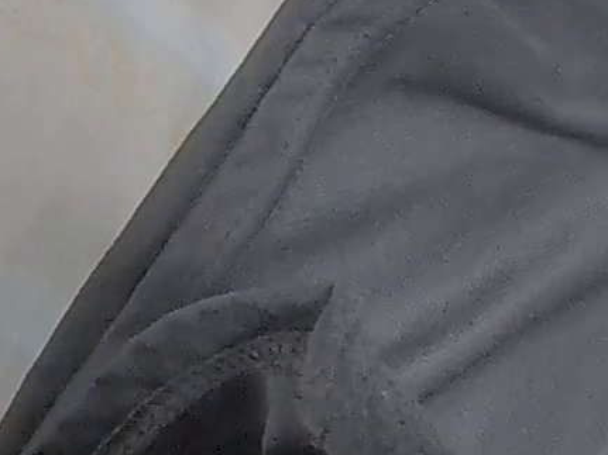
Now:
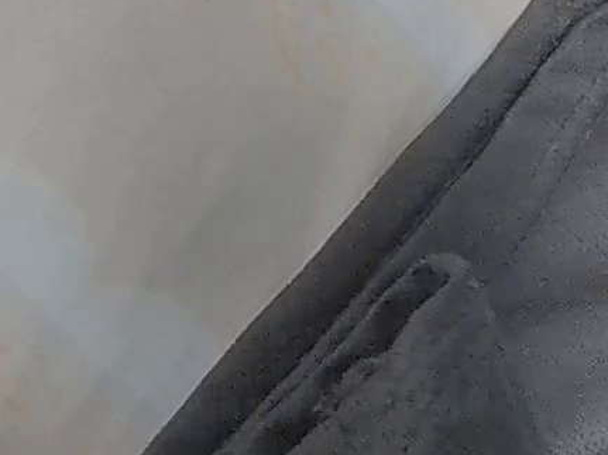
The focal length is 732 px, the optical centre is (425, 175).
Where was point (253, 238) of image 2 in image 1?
[81, 217]
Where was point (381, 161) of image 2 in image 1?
[170, 150]
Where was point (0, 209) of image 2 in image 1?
out of view
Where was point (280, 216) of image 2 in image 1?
[99, 198]
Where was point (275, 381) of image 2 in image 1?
[112, 318]
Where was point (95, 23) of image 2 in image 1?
out of view
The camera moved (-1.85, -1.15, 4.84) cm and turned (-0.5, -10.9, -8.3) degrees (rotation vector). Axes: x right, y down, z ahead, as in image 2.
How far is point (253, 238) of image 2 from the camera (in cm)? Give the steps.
Match in image 1: (81, 217)
Lens distortion: too large to triangulate
Depth by eye ~ 11.9 cm
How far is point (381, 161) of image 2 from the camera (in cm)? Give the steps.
Match in image 1: (170, 150)
Lens distortion: too large to triangulate
Depth by eye ~ 13.0 cm
